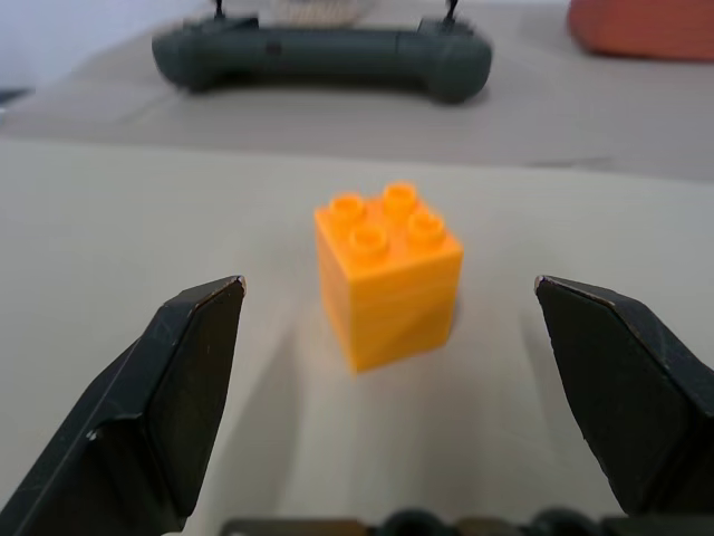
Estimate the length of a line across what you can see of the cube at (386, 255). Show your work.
True size ≈ 4.7 cm
Edges: (369, 198), (417, 353)
Size in the image = √((417 − 369)² + (353 − 198)²) = 162 px
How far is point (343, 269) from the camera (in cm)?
10.8
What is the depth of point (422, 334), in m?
0.125
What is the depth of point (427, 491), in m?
0.100
